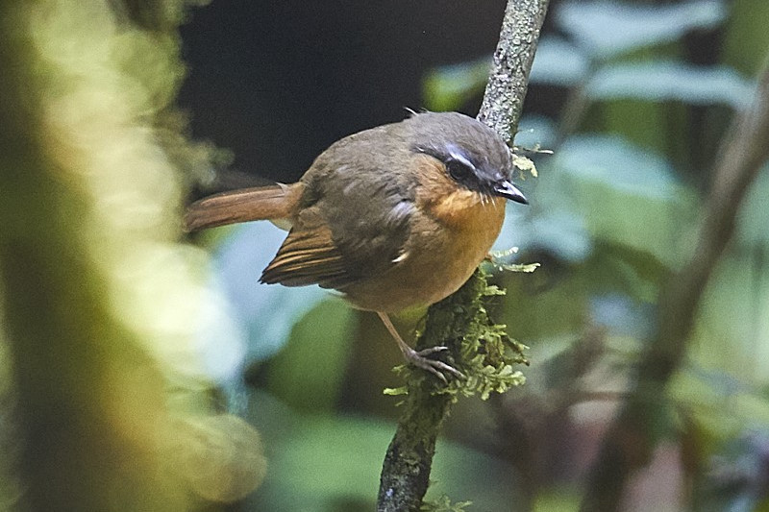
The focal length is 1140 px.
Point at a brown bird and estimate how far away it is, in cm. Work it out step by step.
Pixel: (384, 216)
Edges: (187, 228), (516, 190)
Size in pixels = √((516 - 187)² + (228 - 190)²) = 331 px
Real size ≈ 10.4 cm
Depth = focal length · real size / size in pixels = 1140 · 10.4 / 331 = 35.8 cm
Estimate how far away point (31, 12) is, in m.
0.324
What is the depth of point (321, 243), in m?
0.376
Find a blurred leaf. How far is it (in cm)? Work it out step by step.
Pixel: (671, 84)
Edges: (590, 80), (752, 87)
Size in pixels = √((752 - 590)² + (87 - 80)²) = 162 px
Real size ≈ 7.1 cm
Depth = focal length · real size / size in pixels = 1140 · 7.1 / 162 = 50.0 cm
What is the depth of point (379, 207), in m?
0.362
